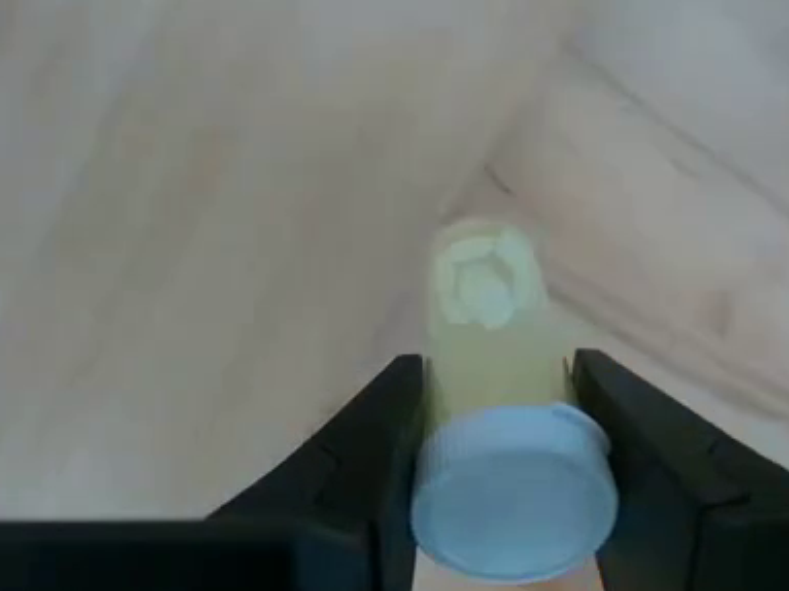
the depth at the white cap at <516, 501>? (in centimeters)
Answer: 8.0 centimeters
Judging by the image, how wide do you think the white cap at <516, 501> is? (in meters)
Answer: 0.024 meters
